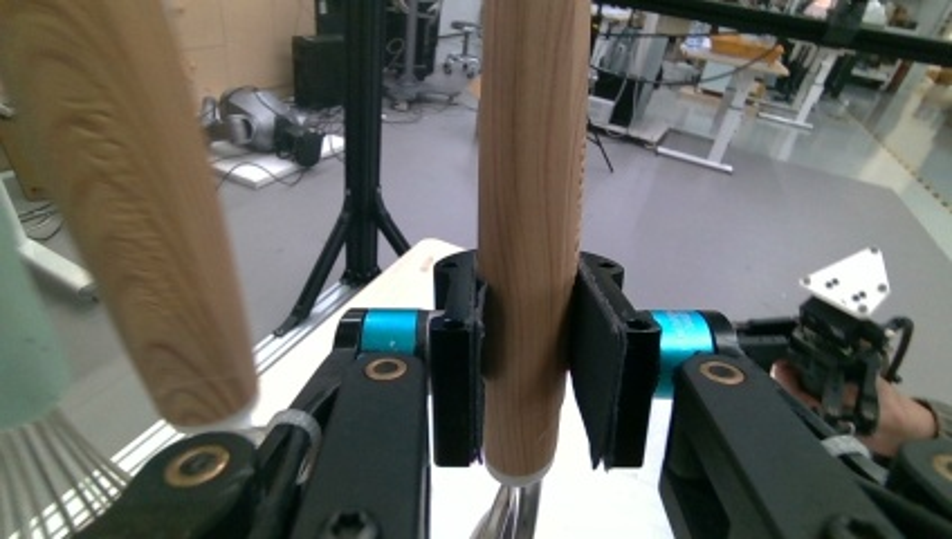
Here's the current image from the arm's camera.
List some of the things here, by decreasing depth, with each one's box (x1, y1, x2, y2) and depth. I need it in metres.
1. white standing desk: [658, 47, 788, 173]; 3.177 m
2. black tripod stand: [274, 0, 409, 337]; 1.502 m
3. white standing desk: [0, 173, 97, 299]; 1.417 m
4. white standing desk: [115, 240, 671, 539]; 0.429 m

